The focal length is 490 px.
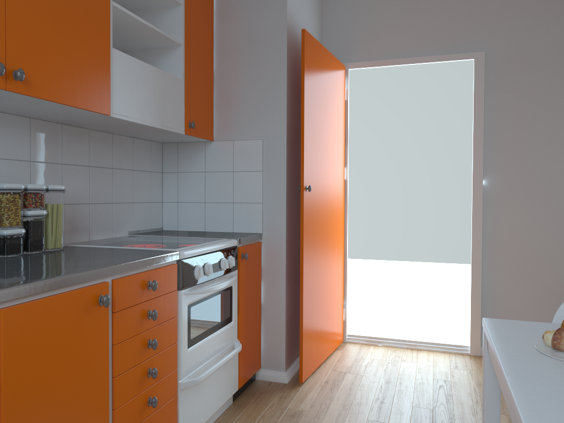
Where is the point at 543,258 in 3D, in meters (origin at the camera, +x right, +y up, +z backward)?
(1.82, -0.35, -3.21)

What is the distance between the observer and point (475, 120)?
130 inches

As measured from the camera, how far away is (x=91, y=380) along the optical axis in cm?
145

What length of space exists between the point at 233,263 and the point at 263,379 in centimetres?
89

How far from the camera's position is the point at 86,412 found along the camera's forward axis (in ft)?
4.70

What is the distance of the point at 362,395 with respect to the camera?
2.65m

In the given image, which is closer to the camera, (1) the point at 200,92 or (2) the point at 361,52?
(1) the point at 200,92

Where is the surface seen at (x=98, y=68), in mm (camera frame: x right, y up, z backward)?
(-670, 547, -1941)

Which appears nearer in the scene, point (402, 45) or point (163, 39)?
point (163, 39)

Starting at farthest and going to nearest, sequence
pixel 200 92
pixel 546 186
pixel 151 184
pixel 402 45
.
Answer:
pixel 402 45 → pixel 546 186 → pixel 151 184 → pixel 200 92

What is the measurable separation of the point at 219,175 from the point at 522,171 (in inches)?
78.8

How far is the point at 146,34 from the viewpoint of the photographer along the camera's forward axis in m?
2.43

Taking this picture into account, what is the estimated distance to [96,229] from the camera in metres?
2.49

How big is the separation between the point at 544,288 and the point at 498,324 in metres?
2.38

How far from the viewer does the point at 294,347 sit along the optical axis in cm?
303

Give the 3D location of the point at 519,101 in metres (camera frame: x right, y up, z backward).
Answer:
(1.67, 0.69, -3.24)

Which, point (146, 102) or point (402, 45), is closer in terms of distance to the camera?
point (146, 102)

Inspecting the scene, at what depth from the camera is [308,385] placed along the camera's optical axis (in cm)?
279

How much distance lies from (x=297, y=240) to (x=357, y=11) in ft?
5.83

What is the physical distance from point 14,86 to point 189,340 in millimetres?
1159

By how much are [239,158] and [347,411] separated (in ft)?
4.91

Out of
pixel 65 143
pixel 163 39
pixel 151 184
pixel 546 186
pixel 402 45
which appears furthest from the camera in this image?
pixel 402 45

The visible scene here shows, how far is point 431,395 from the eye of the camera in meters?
2.66
